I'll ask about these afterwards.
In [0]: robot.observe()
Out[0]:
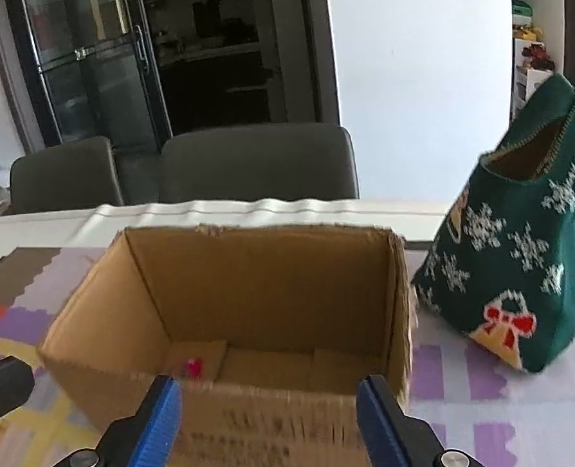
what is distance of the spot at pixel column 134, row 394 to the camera 20.3 cm, roughly.
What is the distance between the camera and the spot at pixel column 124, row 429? About 8.4 cm from the camera.
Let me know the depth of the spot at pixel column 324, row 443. Roughly 19.2 cm.
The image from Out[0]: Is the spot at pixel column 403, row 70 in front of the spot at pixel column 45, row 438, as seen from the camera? No.
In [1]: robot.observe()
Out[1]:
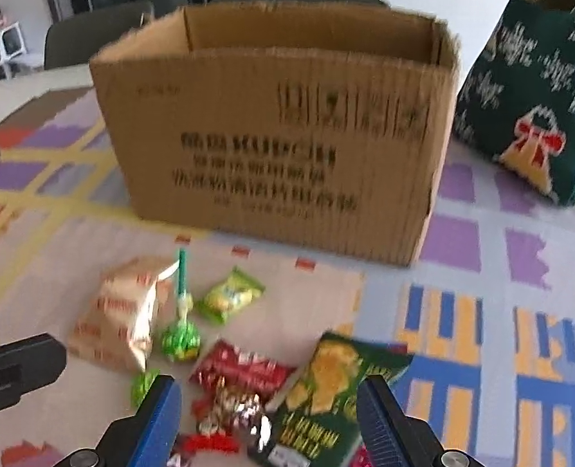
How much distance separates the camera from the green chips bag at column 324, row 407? Looks like 17.9 cm.
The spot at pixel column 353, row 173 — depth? Its depth is about 23.1 cm.
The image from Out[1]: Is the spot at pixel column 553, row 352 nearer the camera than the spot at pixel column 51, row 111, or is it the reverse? The nearer one is the spot at pixel column 553, row 352.
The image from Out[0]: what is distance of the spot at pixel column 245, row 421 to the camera About 19.3 cm.
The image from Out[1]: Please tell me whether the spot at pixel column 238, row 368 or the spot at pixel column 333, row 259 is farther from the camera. The spot at pixel column 333, row 259 is farther.
